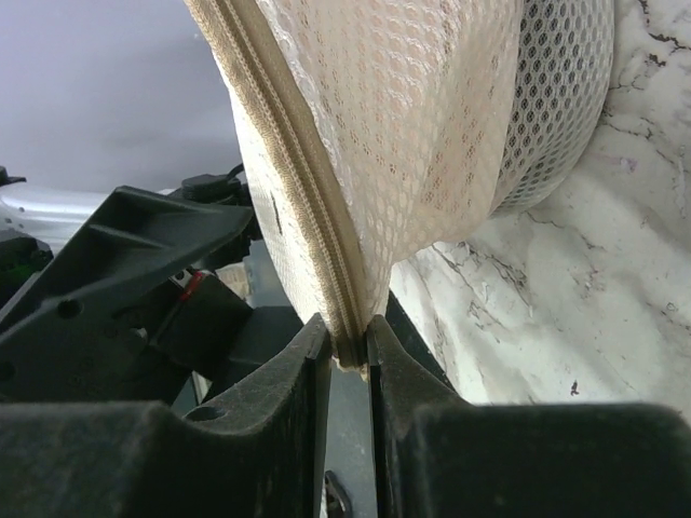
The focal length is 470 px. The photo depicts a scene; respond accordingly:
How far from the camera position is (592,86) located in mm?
161

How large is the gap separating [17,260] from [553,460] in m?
0.369

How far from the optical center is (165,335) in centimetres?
25.3

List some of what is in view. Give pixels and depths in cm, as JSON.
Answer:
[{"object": "bag", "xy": [416, 108], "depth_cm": 13.0}]

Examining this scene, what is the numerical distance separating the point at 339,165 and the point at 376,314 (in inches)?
1.72

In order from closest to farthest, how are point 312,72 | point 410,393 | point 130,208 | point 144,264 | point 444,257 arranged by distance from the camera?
1. point 410,393
2. point 312,72
3. point 144,264
4. point 130,208
5. point 444,257

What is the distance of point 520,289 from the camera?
0.234 meters

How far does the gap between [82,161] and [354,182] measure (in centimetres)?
69.3

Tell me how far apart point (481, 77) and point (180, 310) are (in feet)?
0.636

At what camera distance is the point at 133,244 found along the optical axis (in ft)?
0.694

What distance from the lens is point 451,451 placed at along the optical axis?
0.104ft

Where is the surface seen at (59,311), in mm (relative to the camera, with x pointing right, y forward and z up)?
(-115, 193, -21)

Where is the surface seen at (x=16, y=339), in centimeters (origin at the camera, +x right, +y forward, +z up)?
(-12.8, 18.8, -3.1)

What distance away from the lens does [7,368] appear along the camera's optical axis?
19.0 cm

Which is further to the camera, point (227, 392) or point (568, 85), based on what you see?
point (568, 85)

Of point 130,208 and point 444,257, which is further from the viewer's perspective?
point 444,257

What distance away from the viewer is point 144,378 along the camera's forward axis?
24.8cm

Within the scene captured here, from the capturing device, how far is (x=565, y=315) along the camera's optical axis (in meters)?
0.210
